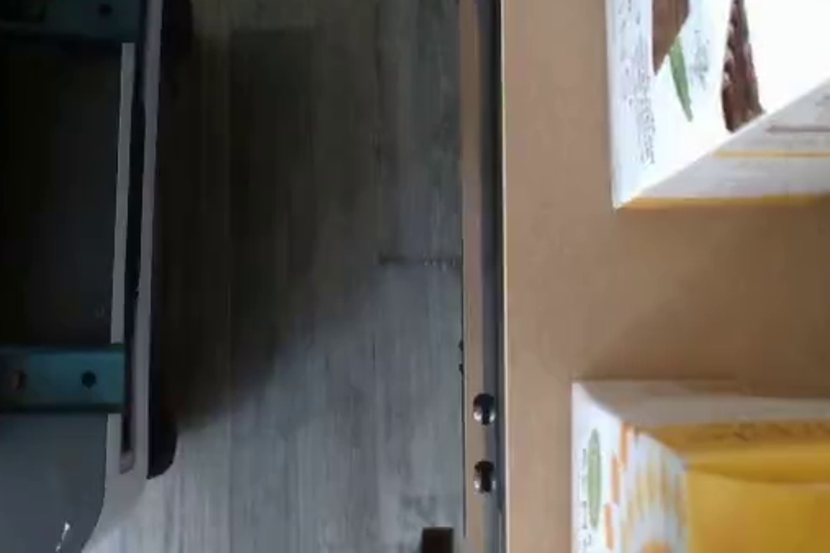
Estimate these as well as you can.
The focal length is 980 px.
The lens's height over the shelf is 263 millimetres.
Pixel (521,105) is 0 millimetres above the shelf.
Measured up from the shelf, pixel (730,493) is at 134 millimetres.
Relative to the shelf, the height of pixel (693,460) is 130 millimetres.
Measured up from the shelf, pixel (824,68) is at 151 millimetres.
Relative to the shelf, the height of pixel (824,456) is 131 millimetres.
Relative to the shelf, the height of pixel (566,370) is 0 millimetres.
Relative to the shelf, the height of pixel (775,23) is 139 millimetres.
